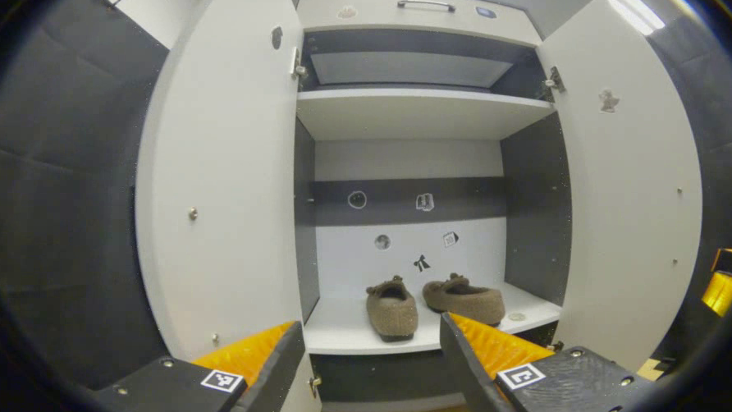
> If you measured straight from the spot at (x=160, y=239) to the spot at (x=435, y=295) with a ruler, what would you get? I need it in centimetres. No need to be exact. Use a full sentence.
The spot at (x=435, y=295) lies at a distance from the spot at (x=160, y=239) of about 51 centimeters.
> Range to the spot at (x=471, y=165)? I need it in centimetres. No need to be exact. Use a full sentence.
In this image, the depth of the spot at (x=471, y=165) is roughly 65 centimeters.
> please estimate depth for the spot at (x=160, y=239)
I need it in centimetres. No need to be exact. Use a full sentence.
The camera is separated from the spot at (x=160, y=239) by 12 centimeters.
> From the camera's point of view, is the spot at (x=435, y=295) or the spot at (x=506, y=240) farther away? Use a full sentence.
When the spot at (x=506, y=240) and the spot at (x=435, y=295) are compared by camera distance, the farther is the spot at (x=506, y=240).
